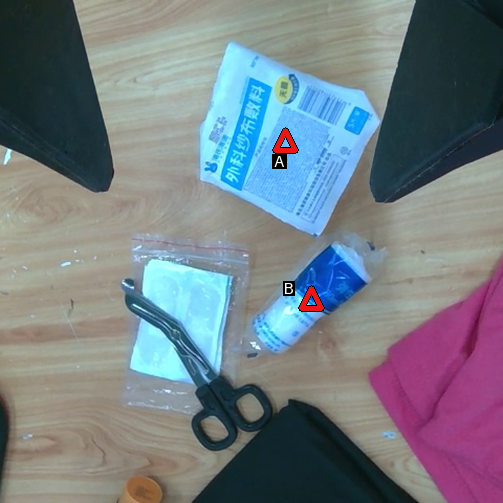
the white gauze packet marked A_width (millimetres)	106
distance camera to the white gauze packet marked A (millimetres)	298
